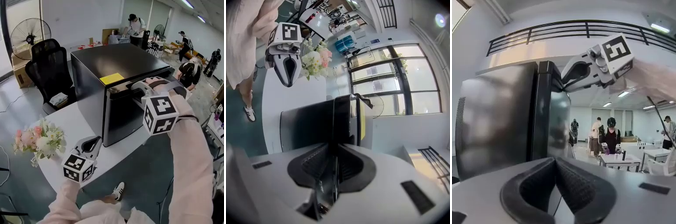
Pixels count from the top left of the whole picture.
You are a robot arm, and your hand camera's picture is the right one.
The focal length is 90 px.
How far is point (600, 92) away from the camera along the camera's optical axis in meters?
4.195

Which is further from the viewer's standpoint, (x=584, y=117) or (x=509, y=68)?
(x=584, y=117)

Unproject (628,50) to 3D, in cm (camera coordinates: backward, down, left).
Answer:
(-15.9, -12.8, -13.7)

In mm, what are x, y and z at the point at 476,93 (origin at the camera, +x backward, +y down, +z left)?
(-223, -60, 272)

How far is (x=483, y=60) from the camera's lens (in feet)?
6.679

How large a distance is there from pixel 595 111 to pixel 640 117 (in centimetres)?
301.8

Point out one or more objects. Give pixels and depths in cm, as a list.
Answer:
- fridge (498,124): 19.3 cm

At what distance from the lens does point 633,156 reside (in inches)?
61.99

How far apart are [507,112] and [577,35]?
100.60 inches

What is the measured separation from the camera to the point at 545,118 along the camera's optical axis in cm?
18.5

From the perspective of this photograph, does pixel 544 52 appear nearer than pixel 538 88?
No

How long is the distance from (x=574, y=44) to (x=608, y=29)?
1131 mm

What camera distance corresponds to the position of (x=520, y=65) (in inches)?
7.88

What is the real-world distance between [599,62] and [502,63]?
2.566 m

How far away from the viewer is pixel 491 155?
7.44 inches

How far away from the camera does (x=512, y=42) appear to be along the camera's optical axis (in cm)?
214.5

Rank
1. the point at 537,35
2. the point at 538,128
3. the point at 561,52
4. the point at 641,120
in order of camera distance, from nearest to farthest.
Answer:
the point at 538,128 → the point at 561,52 → the point at 537,35 → the point at 641,120

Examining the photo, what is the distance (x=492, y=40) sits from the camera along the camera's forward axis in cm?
224.2
